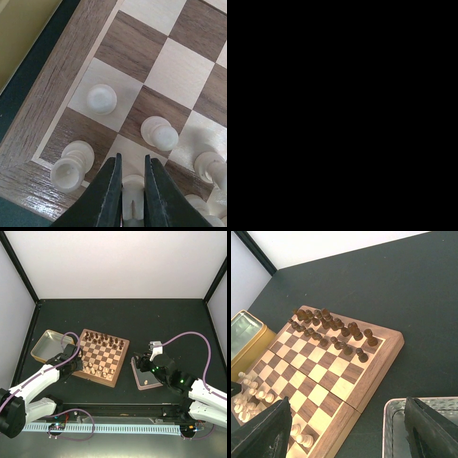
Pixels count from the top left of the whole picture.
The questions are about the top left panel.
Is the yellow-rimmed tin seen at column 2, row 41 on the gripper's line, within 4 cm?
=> No.
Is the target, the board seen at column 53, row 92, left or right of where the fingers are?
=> Left.
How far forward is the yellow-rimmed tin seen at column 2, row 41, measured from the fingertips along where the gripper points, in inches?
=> 1.4 in.
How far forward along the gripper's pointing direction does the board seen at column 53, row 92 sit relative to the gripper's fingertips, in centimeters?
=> 3.2 cm.
